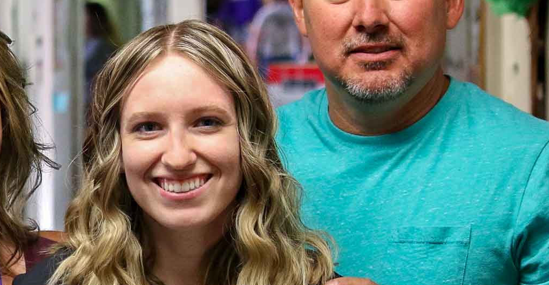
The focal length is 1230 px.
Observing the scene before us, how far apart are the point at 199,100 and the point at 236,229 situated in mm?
191

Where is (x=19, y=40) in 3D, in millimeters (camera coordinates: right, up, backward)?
(-1626, 654, -7731)

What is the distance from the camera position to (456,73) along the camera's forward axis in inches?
236

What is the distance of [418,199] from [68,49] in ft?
27.7

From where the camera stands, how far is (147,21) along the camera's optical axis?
1497 centimetres

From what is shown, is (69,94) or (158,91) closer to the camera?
(158,91)

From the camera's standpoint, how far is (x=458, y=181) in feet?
5.79

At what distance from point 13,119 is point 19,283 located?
12.1 inches

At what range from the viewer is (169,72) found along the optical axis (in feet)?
5.23

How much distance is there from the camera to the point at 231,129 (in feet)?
5.27

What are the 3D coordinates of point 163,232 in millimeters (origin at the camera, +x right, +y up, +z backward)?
(-152, -124, -1669)

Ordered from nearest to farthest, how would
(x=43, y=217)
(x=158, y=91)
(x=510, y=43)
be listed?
(x=158, y=91)
(x=510, y=43)
(x=43, y=217)

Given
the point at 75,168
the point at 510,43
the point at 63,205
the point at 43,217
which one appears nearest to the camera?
the point at 75,168

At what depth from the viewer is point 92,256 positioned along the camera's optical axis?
5.33 ft

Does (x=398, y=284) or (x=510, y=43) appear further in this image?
(x=510, y=43)

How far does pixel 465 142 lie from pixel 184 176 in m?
0.45

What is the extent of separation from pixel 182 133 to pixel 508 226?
0.48 meters

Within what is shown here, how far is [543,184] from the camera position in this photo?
5.61 feet

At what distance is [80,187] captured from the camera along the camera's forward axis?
1710 mm

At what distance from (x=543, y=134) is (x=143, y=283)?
23.5 inches

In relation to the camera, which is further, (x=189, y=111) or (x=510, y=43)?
(x=510, y=43)

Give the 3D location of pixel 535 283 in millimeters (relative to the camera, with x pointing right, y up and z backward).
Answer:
(358, -194, -1721)

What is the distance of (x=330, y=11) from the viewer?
1.82 m
